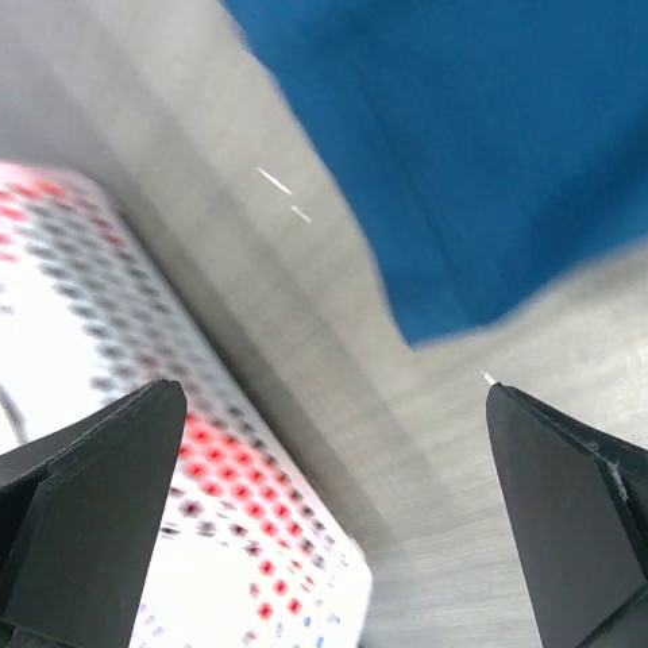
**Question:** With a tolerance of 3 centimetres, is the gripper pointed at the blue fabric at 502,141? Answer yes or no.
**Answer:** no

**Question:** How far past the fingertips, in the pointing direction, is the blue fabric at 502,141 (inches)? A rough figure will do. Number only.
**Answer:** 3

